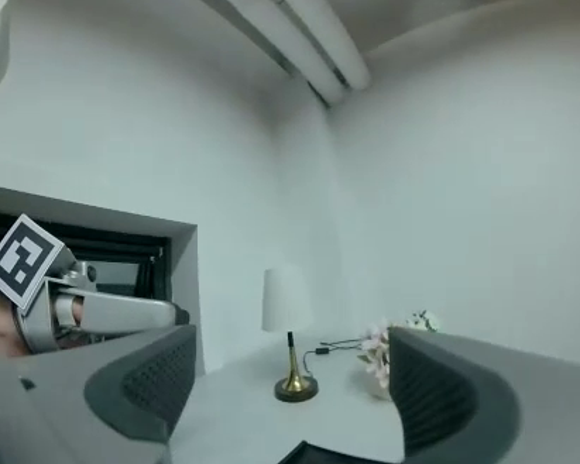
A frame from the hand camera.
| camera-to-pixel column 178, row 138 distance | 85.2cm |
| camera-to-pixel column 446, row 198 distance | 94.0cm |
| viewer distance to pixel column 243, row 199 | 110.7cm |
| pixel column 250, row 263 depth (from camera) | 104.4cm |
| closer one (pixel column 308, row 90, pixel column 467, row 172) | pixel column 467, row 172 |
| depth of pixel column 394, row 318 | 104.7cm |
| spatial distance pixel column 308, row 90 to pixel column 250, row 263 | 124.1cm |
